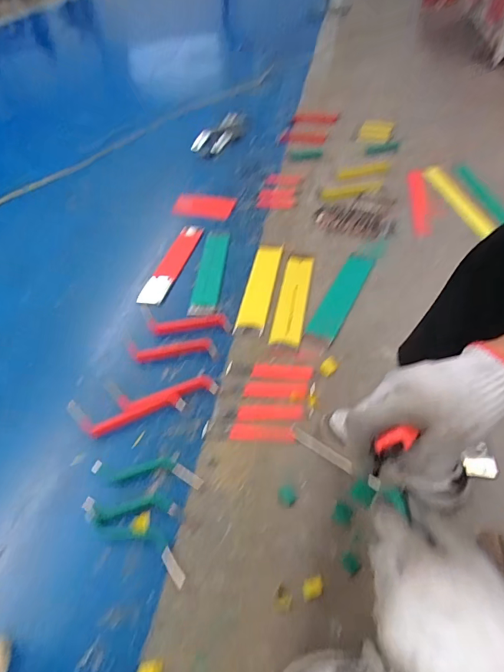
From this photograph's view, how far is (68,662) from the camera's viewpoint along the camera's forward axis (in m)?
0.632

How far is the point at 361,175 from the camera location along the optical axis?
1504 mm

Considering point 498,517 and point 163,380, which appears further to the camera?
point 163,380

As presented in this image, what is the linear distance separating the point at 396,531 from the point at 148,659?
21.45 inches

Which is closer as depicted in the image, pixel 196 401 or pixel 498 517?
pixel 498 517

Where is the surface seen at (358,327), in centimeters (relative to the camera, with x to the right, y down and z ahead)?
(26.4, -2.2, 98.8)

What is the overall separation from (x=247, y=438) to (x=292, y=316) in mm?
374

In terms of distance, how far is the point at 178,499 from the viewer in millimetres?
759

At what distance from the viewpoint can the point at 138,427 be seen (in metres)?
0.866

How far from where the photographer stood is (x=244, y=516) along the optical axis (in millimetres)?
741

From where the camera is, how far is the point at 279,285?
116.1 cm

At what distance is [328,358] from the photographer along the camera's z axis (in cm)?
95.1

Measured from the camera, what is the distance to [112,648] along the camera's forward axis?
632 millimetres

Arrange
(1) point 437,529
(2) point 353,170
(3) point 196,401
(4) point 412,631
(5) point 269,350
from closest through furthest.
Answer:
(4) point 412,631
(1) point 437,529
(3) point 196,401
(5) point 269,350
(2) point 353,170

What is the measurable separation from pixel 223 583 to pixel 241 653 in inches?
3.82

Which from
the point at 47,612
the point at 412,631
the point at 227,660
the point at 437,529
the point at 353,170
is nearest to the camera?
the point at 412,631

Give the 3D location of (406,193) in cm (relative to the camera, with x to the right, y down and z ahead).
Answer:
(55.1, -51.3, 140.7)

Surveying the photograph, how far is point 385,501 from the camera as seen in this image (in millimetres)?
323

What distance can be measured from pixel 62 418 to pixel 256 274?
64.4cm

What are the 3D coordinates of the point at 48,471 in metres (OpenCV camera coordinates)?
(-0.422, 0.279, 0.818)

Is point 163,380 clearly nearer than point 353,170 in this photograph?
Yes

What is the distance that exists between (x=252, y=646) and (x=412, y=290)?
873mm

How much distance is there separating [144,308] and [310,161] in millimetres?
995
